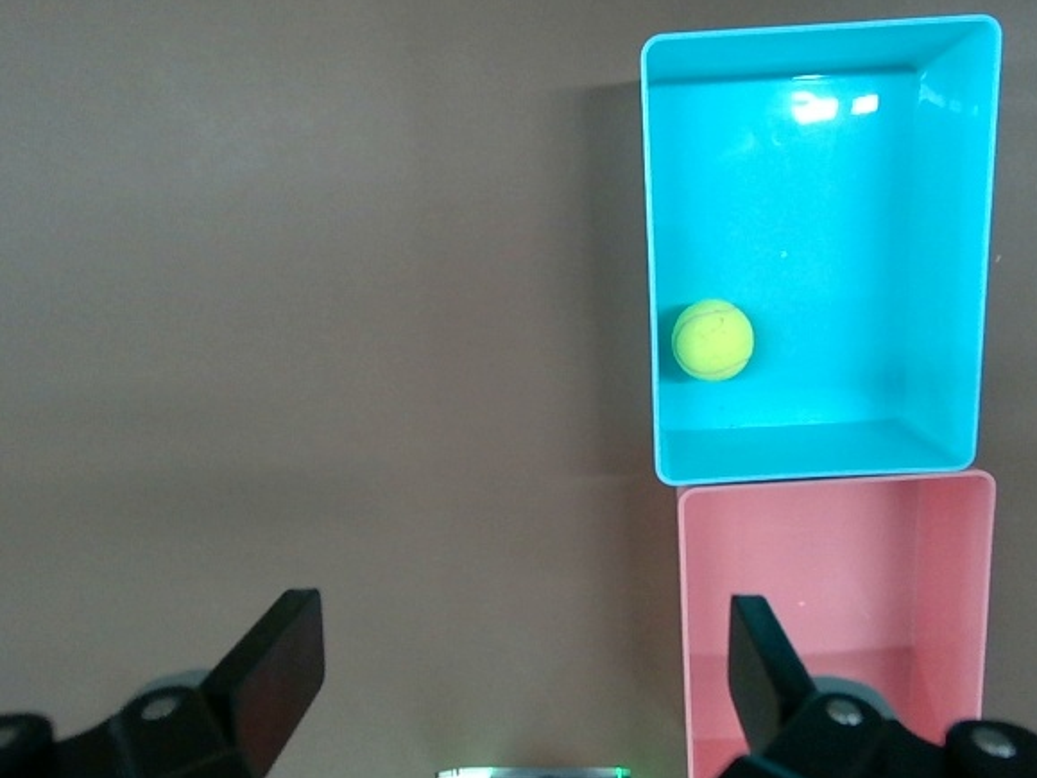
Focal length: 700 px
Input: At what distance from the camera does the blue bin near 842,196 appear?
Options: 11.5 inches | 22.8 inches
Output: 22.8 inches
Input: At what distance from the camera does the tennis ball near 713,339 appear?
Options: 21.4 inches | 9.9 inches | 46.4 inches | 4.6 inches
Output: 21.4 inches
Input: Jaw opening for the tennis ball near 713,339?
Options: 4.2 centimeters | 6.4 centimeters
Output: 6.4 centimeters
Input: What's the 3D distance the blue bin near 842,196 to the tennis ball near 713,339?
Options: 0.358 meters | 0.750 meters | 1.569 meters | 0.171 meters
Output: 0.171 meters
